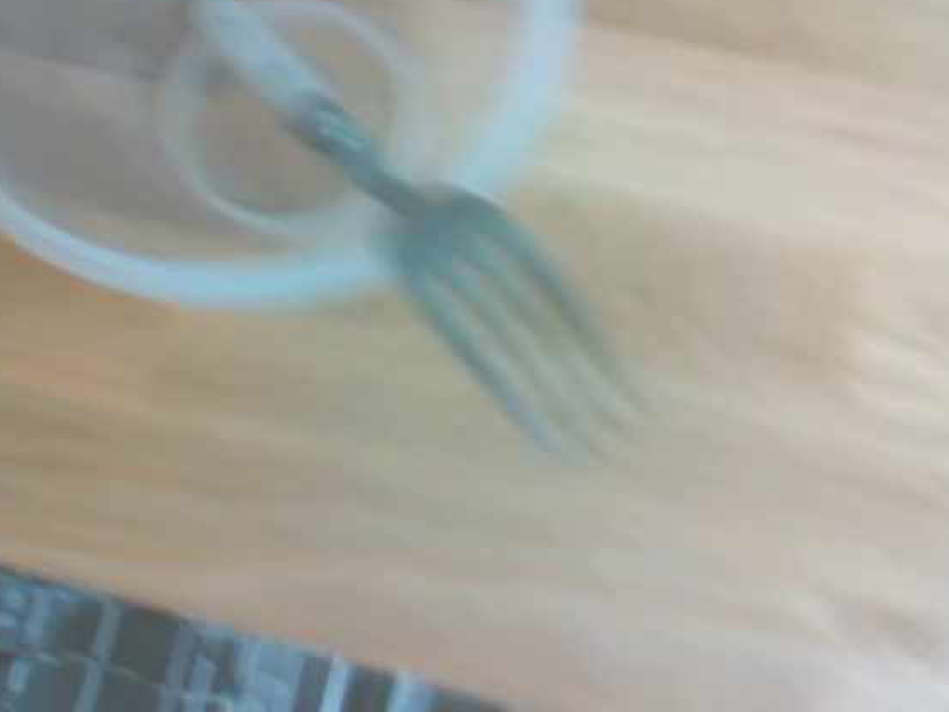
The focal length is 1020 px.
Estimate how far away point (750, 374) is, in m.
0.340
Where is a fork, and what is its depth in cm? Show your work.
Location: (477, 275)
Edges: (242, 2), (603, 423)
Size in the image = √((603 − 242)² + (423 − 2)²) = 555 px
True size ≈ 18.2 cm
Depth = focal length × true size / size in the image = 1020 × 18.2 / 555 = 33.4 cm
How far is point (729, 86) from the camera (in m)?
0.342
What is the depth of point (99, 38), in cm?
33.5
